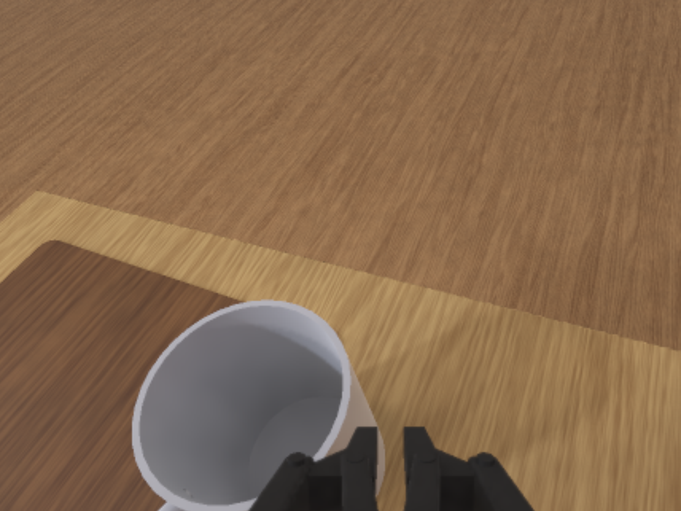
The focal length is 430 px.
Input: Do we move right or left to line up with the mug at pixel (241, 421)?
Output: left
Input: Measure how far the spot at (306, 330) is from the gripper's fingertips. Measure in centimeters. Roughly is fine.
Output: 8 cm
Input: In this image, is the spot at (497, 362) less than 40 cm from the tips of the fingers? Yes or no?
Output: yes
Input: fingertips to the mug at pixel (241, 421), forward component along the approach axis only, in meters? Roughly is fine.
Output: 0.11 m
